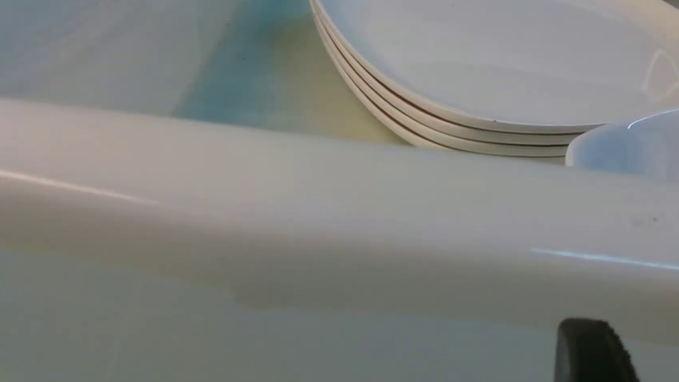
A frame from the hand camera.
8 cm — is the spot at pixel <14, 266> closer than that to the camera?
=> No
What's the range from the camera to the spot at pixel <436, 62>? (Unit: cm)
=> 39.2
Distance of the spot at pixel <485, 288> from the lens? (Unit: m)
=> 0.135
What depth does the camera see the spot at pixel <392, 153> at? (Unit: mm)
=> 147
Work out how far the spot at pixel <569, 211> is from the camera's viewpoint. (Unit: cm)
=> 13.7
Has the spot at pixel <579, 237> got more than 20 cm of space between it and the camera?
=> No
